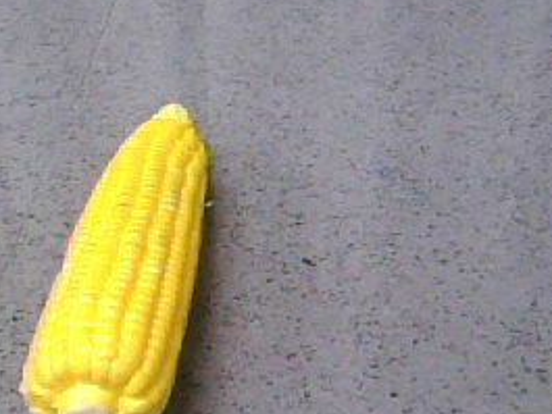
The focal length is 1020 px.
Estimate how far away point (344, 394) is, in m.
0.359
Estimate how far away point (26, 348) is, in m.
0.382
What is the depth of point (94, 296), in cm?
33.1
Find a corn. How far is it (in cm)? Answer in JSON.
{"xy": [98, 371], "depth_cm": 31.3}
